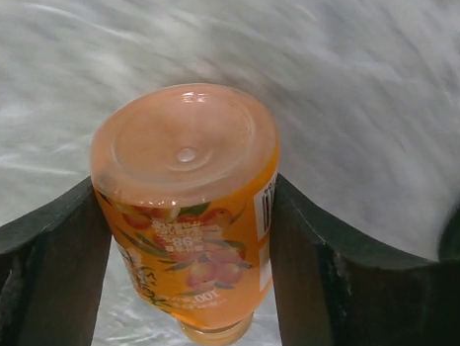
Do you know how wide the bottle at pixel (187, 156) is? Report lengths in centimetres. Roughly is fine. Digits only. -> 5
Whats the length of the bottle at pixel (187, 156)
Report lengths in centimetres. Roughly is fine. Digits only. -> 8
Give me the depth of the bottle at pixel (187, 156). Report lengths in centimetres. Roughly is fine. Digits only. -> 12
